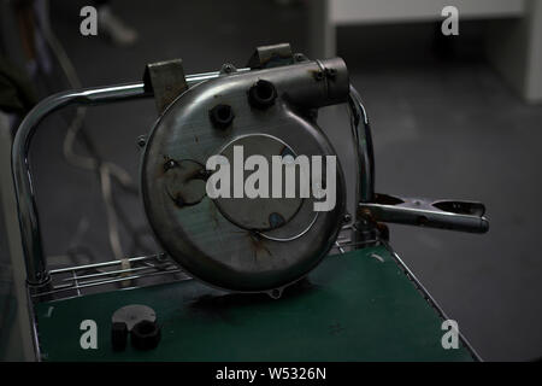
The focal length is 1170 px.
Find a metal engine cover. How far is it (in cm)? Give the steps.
Location: (242, 222)
Edges: (213, 285), (276, 68)
Size in the image = √((276 - 213)² + (285 - 68)²) = 226 px
Actual size ≈ 28.0 cm
Distance = focal length · actual size / size in the image = 1170 · 28.0 / 226 = 145.0 cm
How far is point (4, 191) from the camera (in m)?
2.001
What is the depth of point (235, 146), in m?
1.447
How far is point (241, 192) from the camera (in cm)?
144.8
